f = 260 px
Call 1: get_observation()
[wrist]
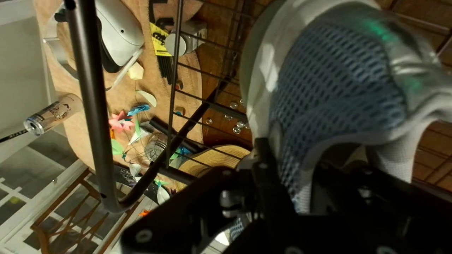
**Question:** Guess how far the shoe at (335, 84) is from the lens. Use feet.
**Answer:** About 0.4 ft.

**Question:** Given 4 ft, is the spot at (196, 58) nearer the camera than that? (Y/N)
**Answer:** Y

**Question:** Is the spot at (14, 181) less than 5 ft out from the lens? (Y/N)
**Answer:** N

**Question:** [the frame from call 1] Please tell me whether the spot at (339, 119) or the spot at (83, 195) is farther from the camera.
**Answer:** The farther one is the spot at (83, 195).

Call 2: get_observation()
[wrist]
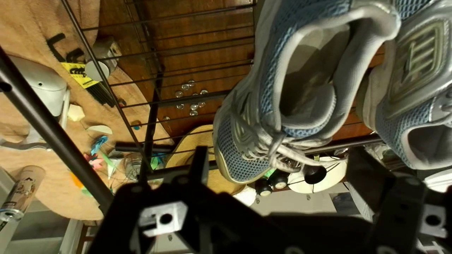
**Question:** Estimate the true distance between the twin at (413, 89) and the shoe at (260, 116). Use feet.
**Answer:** Estimated: 0.5 ft.

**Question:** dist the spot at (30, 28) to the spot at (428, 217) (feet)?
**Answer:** Approximately 2.2 ft.

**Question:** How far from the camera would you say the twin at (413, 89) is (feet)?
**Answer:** It's about 0.7 ft away.

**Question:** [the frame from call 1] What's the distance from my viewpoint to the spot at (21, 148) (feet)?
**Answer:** About 6.6 ft.

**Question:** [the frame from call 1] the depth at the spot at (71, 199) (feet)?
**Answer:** Maybe 5.7 ft.

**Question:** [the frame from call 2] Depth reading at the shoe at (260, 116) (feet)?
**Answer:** The camera is 0.7 ft from the shoe at (260, 116).

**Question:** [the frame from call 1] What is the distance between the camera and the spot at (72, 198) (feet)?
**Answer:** Roughly 5.7 ft from the viewpoint.

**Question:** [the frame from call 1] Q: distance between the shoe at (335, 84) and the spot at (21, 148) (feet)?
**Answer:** Just about 8.2 ft.

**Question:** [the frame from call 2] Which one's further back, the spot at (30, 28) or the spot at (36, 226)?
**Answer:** I think the spot at (36, 226).

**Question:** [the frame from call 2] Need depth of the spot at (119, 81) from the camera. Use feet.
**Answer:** About 2.0 ft.

